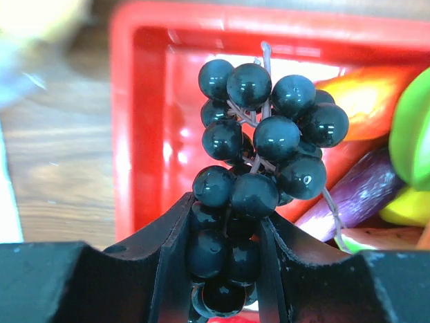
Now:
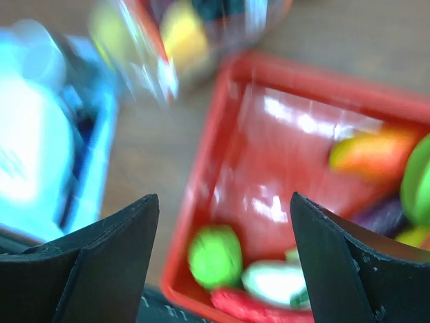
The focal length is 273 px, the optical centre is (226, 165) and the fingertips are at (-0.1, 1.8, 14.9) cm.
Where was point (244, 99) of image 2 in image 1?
[166, 59]
